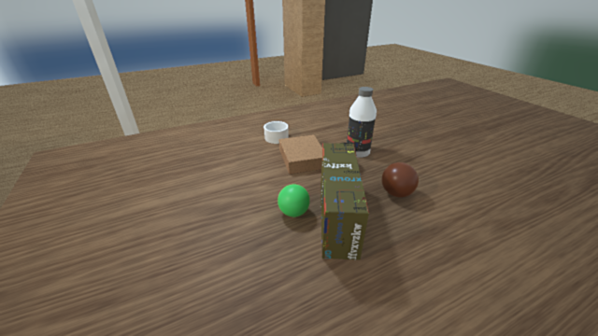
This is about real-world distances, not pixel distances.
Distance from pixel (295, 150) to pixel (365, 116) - 17.1 cm
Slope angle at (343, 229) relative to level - 90°
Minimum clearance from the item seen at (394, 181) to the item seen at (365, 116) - 11.0 cm
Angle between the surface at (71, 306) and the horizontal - 0°
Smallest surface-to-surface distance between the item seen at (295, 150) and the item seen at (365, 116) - 6.8 cm
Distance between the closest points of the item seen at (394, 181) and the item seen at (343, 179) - 5.8 cm
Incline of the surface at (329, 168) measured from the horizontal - 1°
